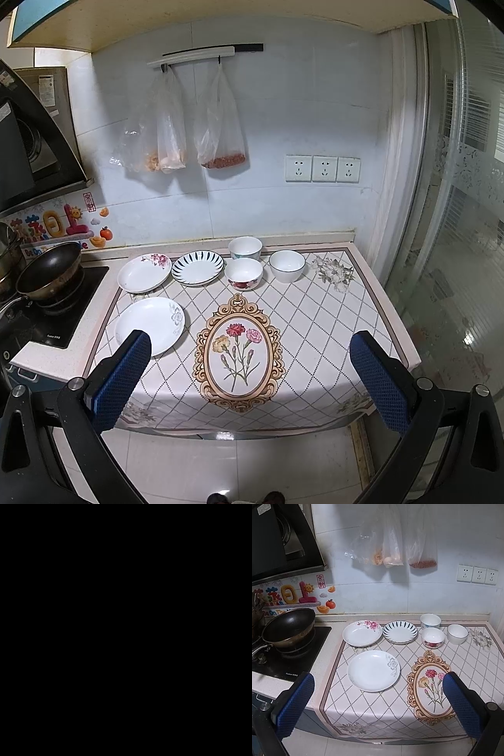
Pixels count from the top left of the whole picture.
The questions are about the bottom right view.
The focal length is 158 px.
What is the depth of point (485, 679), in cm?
51.2
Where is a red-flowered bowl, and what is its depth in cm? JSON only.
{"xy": [433, 637], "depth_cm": 70.4}
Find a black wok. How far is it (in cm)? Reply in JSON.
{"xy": [288, 627], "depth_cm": 77.8}
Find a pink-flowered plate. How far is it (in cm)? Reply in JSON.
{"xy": [362, 633], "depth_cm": 82.3}
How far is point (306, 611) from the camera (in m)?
0.780
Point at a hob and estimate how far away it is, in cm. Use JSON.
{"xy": [279, 655], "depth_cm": 69.4}
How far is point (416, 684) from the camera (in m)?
0.548
